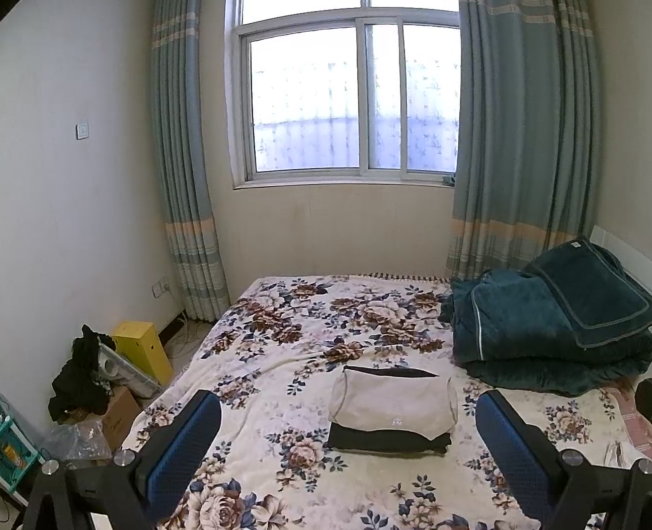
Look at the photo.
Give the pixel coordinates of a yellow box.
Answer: <143, 349>
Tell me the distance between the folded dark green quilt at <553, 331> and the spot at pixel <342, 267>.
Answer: 1.34 m
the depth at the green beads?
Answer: I can't tell, because I don't see any green beads.
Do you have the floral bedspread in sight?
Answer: Yes
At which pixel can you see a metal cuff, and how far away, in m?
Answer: I don't see any metal cuff in this image.
